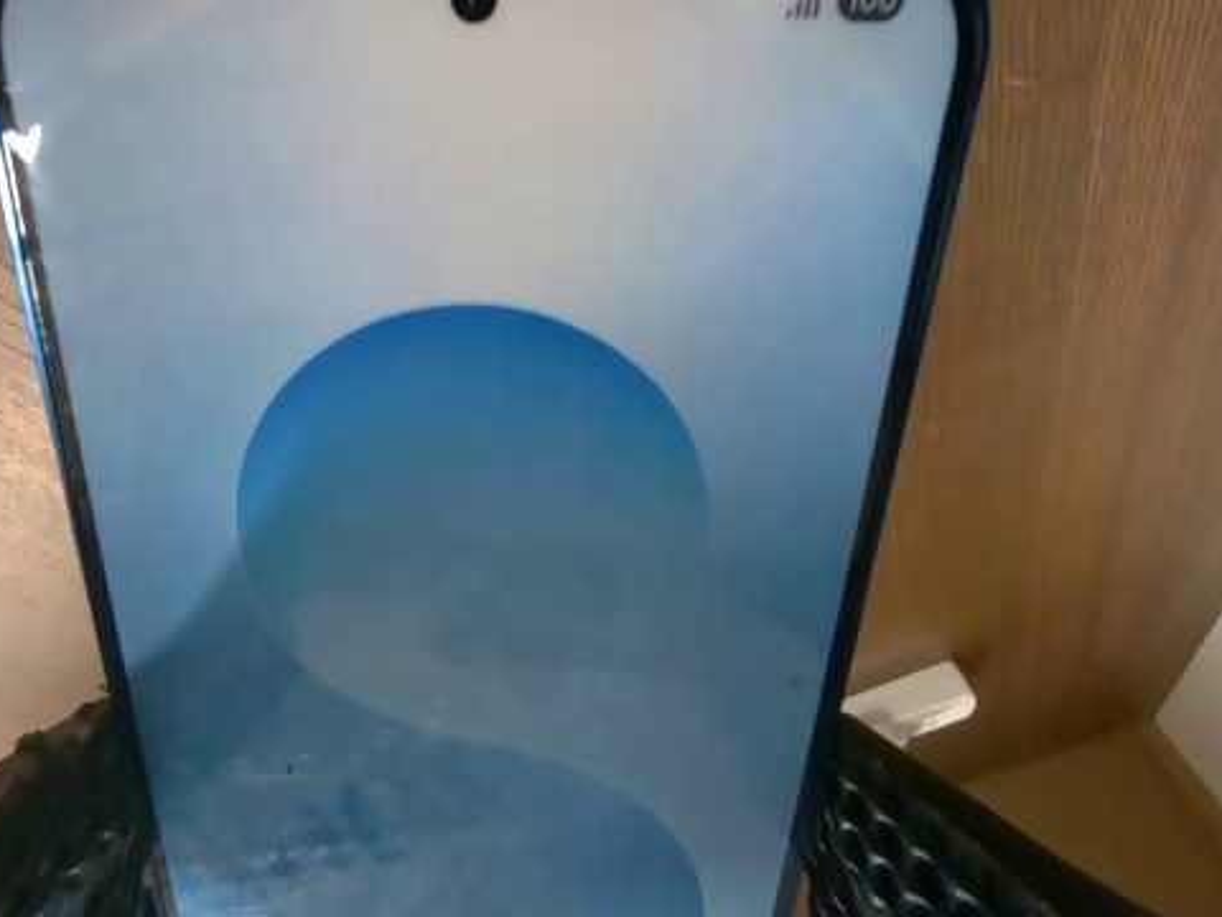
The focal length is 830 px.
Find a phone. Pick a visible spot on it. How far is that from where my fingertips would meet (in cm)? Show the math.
Where the fingertips would meet: at (485, 753), depth ~ 9.5 cm
Phone: at (477, 258), depth ~ 7.3 cm
Forward = object depth - fingertip depth = 7.3 - 9.5 = -2.2 cm
Right of the fingertips ~ 0.0 cm
Down from the fingertips ~ -5.1 cm
Distance = sqrt(forward**2 + right**2 + down**2) = sqrt((-2.2)**2 + 0.0**2 + (-5.1)**2) = 5.6 cm
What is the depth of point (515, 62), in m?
0.065
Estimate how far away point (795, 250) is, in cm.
7.0
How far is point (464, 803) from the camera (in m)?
0.093
